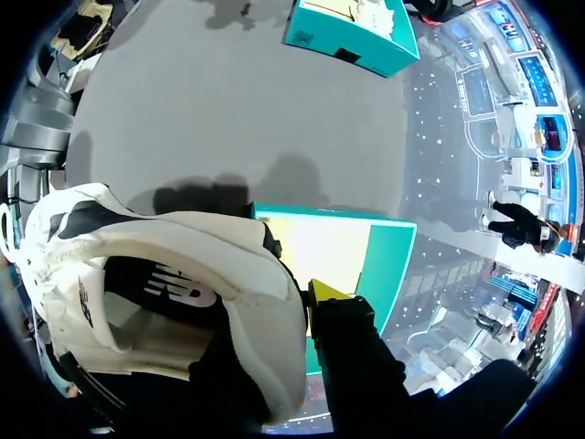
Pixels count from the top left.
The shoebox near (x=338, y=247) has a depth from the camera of 0.436 meters.
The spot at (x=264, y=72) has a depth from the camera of 0.347 meters.
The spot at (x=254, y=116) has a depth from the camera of 0.360 meters.
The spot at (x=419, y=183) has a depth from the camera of 0.478 meters.
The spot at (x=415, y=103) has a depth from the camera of 0.443 meters.
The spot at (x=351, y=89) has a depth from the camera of 0.397 meters.
